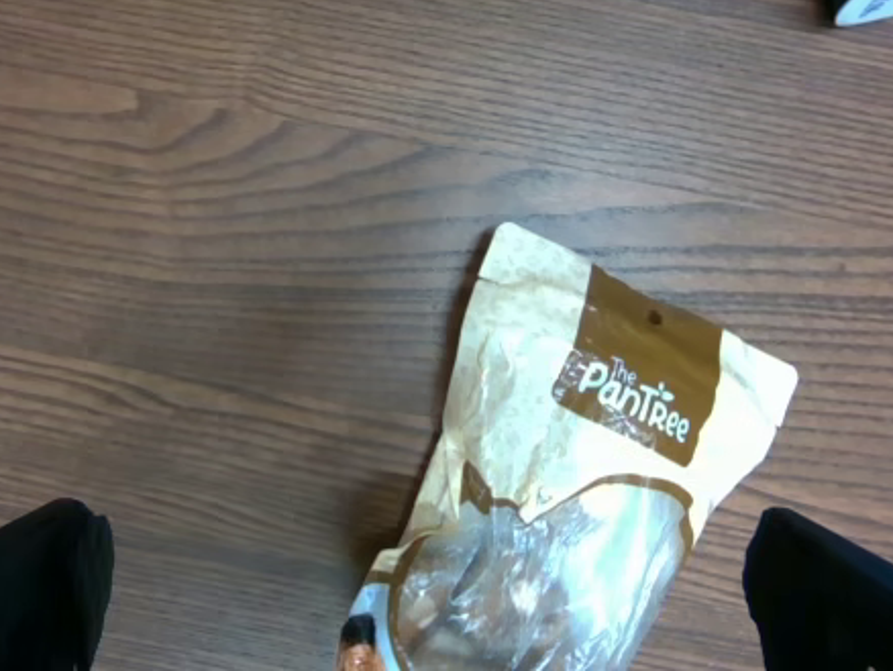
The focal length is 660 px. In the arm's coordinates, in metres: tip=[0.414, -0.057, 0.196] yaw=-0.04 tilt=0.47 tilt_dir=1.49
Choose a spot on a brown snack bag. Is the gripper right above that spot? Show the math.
Brown snack bag: at (614, 402)
Spot straight below the gripper: (404, 388)
Error right in the image ≈ 0.082 m
Error up in the image ≈ -0.002 m
Image right, in the arm's axes = (cos(yaw), sin(yaw)) = (cos(-0.04), sin(-0.04)) = (0.999, -0.040)
Image up, in the arm's axes = (-sin(yaw), cos(yaw)) = (0.040, 0.999)
Move = error right × image right + error up × image up = 0.082 × (0.999, -0.040) + (-0.002) × (0.040, 0.999) = (0.082, -0.005) m
Target = tip + move = (0.414, -0.057) + (0.082, -0.005) = (0.496, -0.062) m
Distance to move = √(0.082² + (-0.005)²) = 0.082 m
Lined up (within 0.02 m)? 0.082 ≥ 0.02, so no
